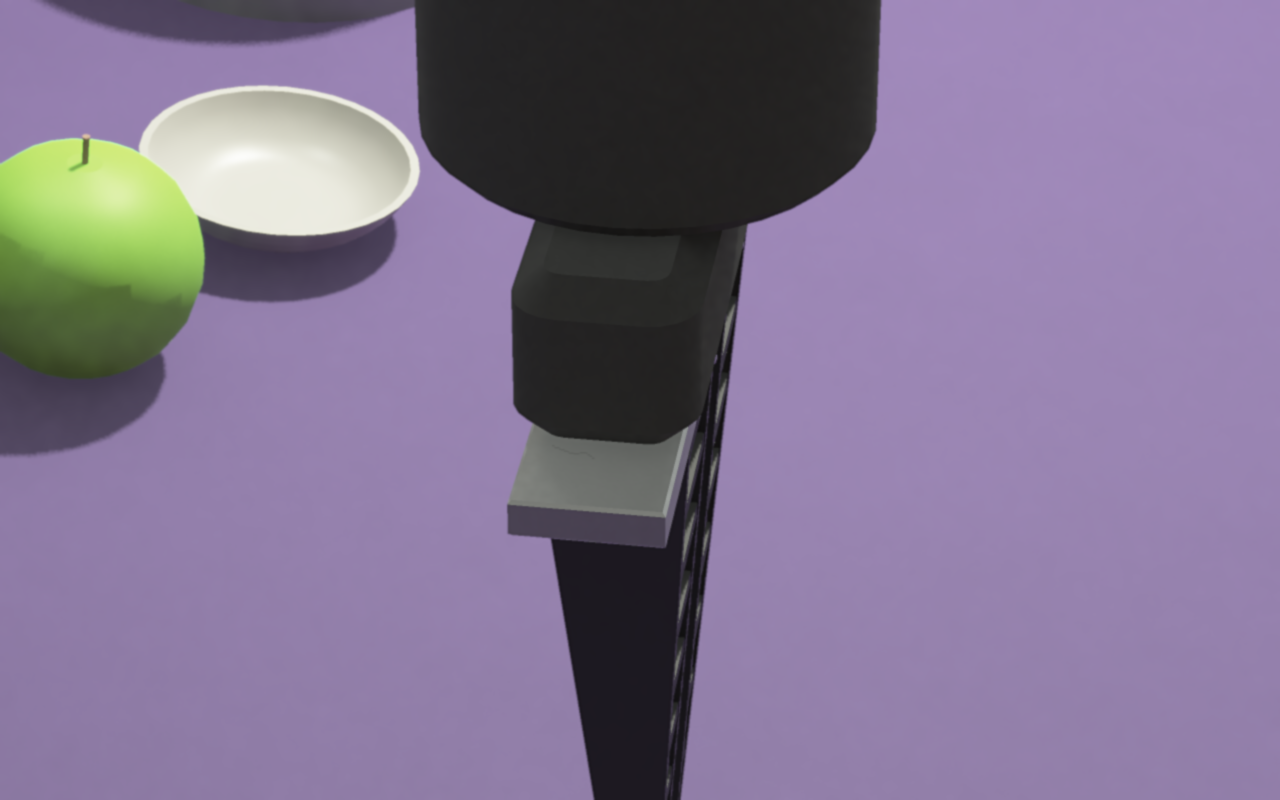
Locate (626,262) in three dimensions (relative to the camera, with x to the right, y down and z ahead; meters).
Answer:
(-0.002, -0.019, 0.528)

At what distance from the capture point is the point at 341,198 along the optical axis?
54.05 inches

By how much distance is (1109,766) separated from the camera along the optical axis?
46.05 inches

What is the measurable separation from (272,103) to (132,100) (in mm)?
61

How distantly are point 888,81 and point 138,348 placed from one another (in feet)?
1.27

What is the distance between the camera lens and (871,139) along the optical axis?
0.55m

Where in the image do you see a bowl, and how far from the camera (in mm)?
(283, 166), 1386 mm

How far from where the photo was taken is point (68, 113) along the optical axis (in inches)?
55.30

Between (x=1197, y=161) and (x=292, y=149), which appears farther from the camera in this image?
(x=1197, y=161)

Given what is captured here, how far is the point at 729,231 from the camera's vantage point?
1.820 ft

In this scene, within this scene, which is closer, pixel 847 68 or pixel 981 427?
pixel 847 68

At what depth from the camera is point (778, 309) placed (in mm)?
1357

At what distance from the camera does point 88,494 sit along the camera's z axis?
121.7cm

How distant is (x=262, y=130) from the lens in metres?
1.39

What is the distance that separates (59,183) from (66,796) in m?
0.23

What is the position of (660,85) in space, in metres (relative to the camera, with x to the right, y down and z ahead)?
(0.003, -0.043, 0.517)

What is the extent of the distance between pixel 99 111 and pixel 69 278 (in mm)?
202
